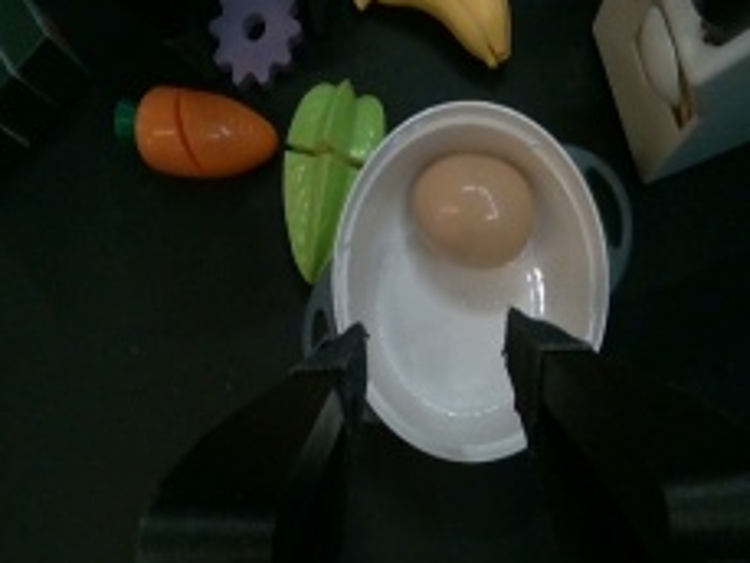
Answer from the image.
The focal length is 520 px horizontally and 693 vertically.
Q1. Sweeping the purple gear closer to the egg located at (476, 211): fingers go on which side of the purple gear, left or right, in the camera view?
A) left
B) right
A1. A

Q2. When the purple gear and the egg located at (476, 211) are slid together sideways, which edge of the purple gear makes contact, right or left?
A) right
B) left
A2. A

